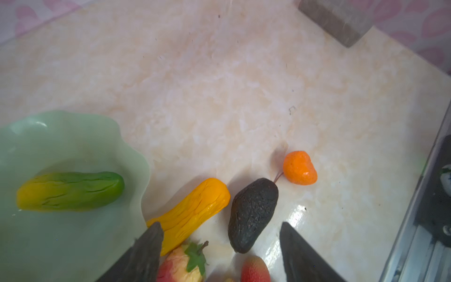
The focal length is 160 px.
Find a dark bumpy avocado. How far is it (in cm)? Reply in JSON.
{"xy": [254, 203], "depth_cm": 19.7}
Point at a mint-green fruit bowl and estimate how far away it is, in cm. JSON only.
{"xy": [58, 246], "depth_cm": 19.7}
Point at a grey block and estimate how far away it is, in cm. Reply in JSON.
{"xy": [343, 21], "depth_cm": 34.6}
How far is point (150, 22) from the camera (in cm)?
34.3
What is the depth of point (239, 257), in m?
0.215
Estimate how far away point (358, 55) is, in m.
0.361
